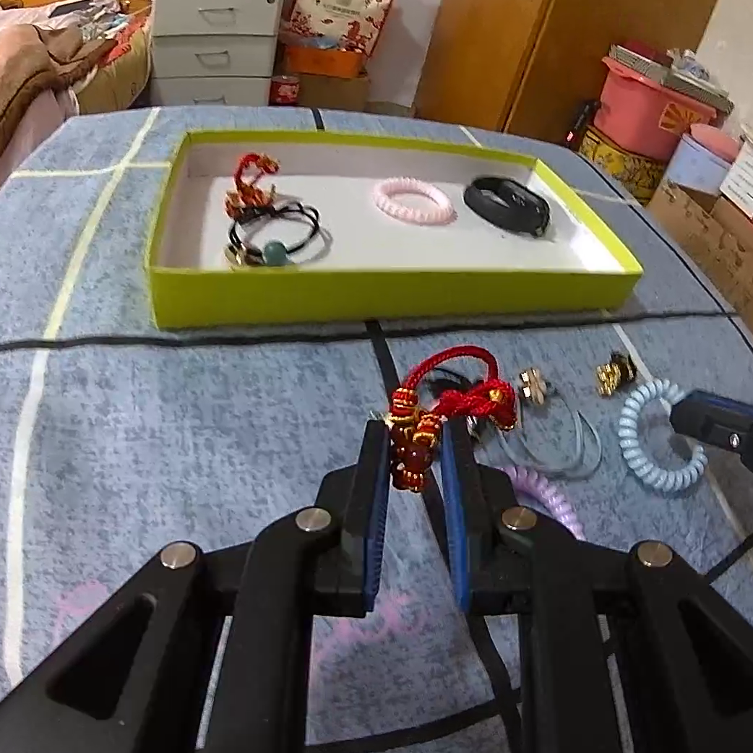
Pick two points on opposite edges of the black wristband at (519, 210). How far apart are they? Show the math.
Actual size: about 6.2 cm
Edge pixels: (469, 185), (548, 224)
Apparent size = sqrt((548 - 469)^2 + (224 - 185)^2) = 88 px
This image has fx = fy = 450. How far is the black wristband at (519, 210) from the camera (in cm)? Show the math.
Depth = focal length * actual size / apparent size = 450 * 6.2 / 88 = 31.7 cm
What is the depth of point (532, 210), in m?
0.319
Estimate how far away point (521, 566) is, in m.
0.068
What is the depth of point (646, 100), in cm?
88.6
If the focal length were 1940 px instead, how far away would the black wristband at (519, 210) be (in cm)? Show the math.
Depth = focal length * actual size / apparent size = 1940 * 6.2 / 88 = 136.7 cm
